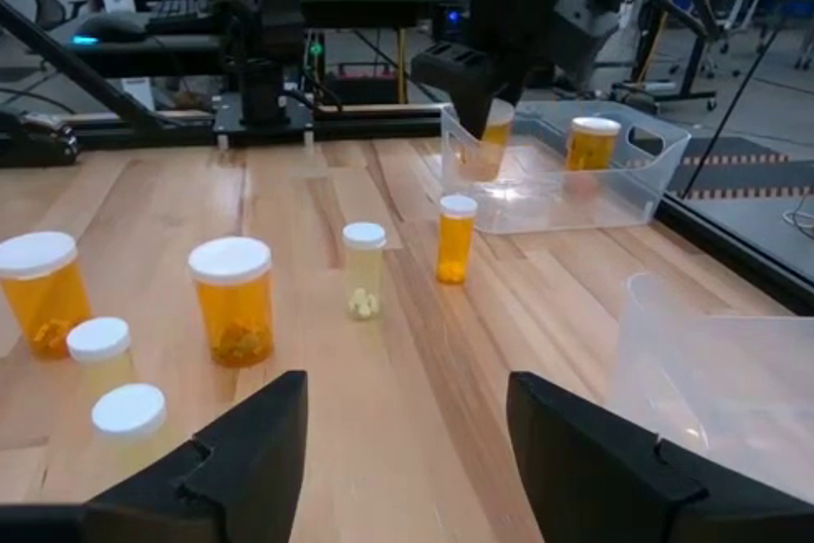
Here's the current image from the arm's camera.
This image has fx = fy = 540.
<question>If the end effector travels 500 millimeters straight along where it's pointed, does it stop short of the white cap seen at (229, 260)? (yes/no)</question>
<answer>No.</answer>
<question>To center the gripper on the white cap seen at (229, 260), go left or right? Tell me briefly.</question>
<answer>I'd say left.</answer>
